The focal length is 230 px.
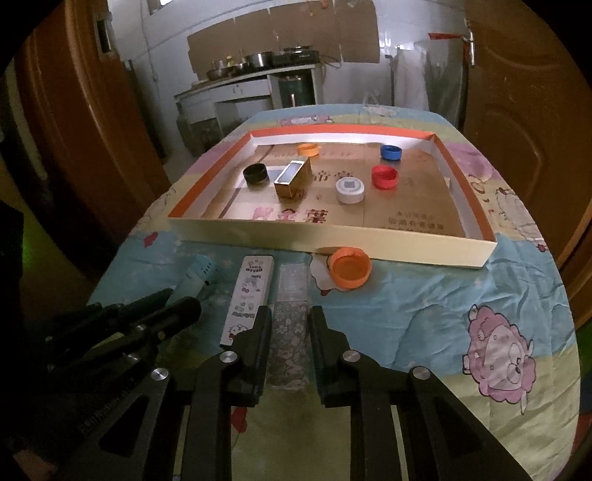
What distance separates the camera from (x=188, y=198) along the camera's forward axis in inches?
9.18

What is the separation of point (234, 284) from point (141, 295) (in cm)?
10.1

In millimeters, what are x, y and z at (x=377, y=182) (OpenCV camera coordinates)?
(91, -75, 223)

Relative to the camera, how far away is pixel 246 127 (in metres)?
0.483

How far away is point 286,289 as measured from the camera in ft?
0.450

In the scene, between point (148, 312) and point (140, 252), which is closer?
point (148, 312)

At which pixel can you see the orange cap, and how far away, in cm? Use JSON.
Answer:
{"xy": [350, 267], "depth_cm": 16.2}

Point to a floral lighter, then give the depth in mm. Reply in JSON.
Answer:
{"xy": [291, 329], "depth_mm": 117}

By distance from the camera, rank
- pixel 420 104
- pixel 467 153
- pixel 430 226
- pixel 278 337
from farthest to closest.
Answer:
1. pixel 420 104
2. pixel 467 153
3. pixel 430 226
4. pixel 278 337

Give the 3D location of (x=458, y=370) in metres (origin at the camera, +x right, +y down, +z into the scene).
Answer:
(0.107, 0.075, 0.102)

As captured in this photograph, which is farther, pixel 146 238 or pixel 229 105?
pixel 229 105

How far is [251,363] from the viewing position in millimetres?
76

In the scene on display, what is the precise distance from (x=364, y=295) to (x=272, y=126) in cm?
43.6

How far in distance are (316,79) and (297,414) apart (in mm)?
1786

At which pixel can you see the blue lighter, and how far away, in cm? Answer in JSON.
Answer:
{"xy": [200, 272], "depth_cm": 15.8}

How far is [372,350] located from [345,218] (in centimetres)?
12.1

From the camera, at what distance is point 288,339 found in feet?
0.371

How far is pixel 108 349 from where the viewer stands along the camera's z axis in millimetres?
74

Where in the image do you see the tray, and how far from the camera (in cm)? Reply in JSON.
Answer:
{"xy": [278, 237], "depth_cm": 18.2}

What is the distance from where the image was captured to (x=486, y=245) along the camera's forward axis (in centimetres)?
12.5

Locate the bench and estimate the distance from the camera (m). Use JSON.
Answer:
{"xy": [426, 296], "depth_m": 0.142}

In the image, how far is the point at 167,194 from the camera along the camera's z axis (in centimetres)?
30.0

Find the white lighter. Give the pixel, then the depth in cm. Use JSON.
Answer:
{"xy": [246, 300], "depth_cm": 15.7}
